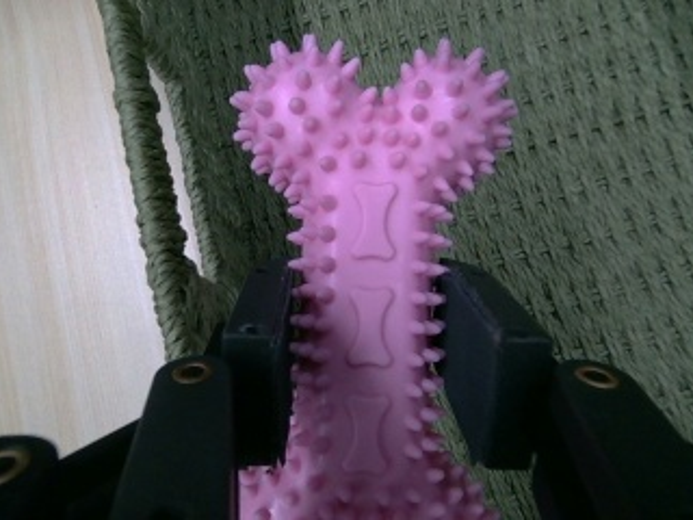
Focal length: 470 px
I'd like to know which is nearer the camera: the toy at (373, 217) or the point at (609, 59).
the toy at (373, 217)
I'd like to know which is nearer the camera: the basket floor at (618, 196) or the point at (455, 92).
the point at (455, 92)
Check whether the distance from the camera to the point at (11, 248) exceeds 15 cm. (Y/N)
Y
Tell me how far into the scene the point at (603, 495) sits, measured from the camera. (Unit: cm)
5.2 cm
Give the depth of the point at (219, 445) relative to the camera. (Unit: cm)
5.3 cm
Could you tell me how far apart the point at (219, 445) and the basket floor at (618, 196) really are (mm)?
237 mm
